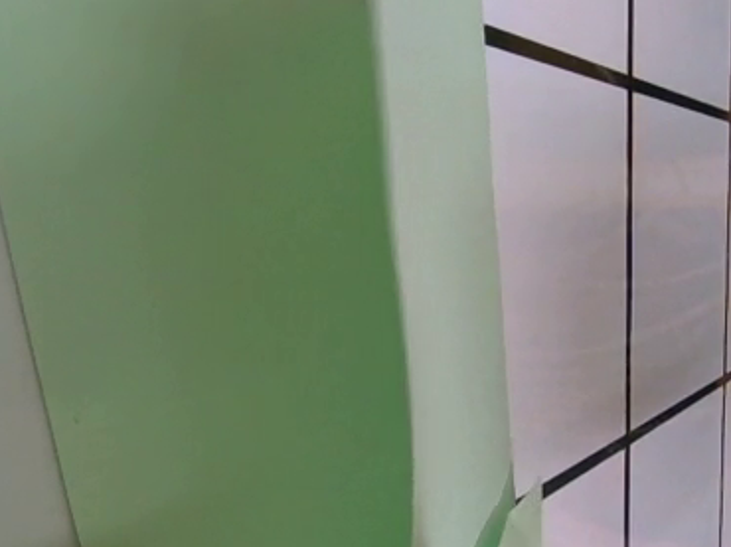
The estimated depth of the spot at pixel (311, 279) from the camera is 11.9 cm.
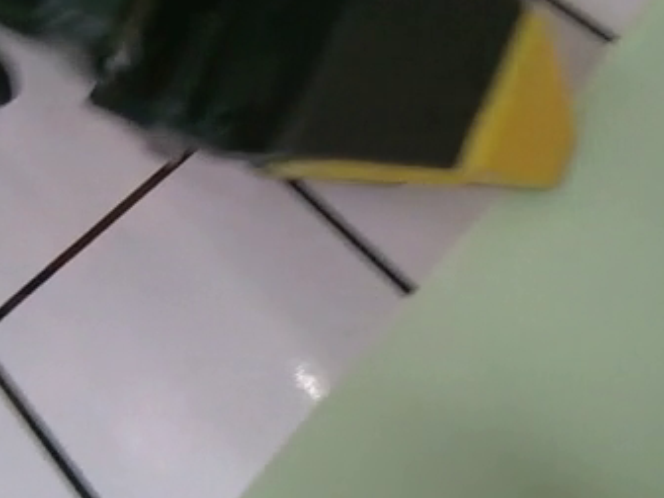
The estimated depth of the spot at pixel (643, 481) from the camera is 18.2 cm.
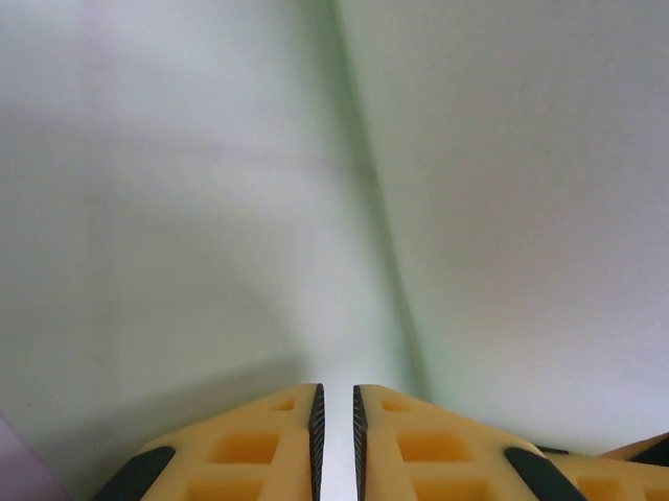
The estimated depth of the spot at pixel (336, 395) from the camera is 11.8 cm.
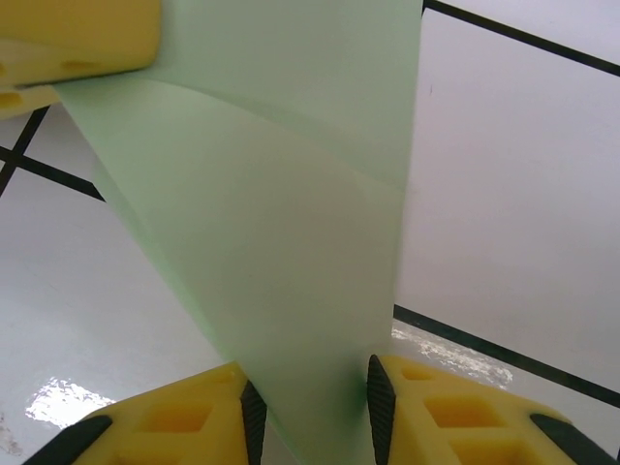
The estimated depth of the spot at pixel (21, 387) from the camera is 10.8 cm.
